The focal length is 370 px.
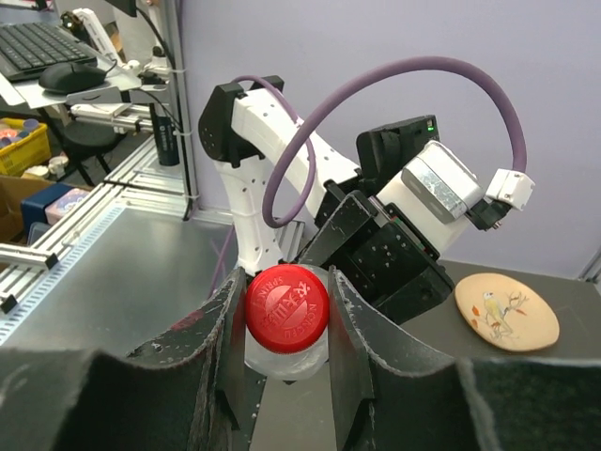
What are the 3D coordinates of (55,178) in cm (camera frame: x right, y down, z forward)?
(-164.8, -34.1, 245.5)

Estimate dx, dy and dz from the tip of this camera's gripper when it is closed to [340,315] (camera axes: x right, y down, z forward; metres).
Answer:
(0.015, 0.004, -0.047)

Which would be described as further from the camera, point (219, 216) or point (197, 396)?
point (219, 216)

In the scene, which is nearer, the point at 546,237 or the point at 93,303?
the point at 93,303

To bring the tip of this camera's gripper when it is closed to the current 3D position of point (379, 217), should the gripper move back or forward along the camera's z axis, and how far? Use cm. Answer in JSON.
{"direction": "forward", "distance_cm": 9.9}

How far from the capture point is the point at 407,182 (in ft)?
0.75

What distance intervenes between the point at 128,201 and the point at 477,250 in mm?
918

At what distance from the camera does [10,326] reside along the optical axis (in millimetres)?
668

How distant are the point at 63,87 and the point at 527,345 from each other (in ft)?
3.04

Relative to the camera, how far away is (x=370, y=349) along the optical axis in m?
0.07

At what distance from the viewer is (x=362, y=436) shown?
64 mm

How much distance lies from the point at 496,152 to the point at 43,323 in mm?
951

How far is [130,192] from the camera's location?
1017 mm

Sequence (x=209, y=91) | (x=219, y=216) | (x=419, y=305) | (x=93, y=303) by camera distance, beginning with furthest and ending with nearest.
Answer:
(x=219, y=216) → (x=209, y=91) → (x=93, y=303) → (x=419, y=305)

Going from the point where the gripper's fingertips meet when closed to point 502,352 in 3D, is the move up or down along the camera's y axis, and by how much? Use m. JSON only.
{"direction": "down", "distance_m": 0.218}

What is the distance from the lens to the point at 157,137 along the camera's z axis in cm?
107.5

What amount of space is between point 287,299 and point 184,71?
29.53 inches

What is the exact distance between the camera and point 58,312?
698mm

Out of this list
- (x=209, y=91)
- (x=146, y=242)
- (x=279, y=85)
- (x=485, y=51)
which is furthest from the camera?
(x=146, y=242)

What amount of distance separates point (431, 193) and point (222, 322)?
0.15 metres

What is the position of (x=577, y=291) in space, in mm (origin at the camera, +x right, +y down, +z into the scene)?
(643, 147, 846)

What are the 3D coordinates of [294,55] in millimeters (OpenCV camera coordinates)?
(-12, -334, 708)

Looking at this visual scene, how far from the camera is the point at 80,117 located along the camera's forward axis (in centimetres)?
133.3

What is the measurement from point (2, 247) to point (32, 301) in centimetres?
17.7

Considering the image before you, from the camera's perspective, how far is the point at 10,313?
0.69 metres

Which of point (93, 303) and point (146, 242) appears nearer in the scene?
point (93, 303)

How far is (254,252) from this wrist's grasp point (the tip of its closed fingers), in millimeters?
455
